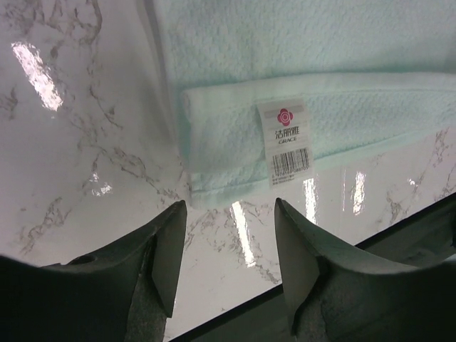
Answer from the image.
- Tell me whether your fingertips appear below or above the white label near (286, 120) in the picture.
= below
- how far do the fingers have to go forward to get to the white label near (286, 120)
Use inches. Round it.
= 2
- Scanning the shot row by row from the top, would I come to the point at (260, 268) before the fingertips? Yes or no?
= no
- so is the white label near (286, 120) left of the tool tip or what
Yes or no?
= no
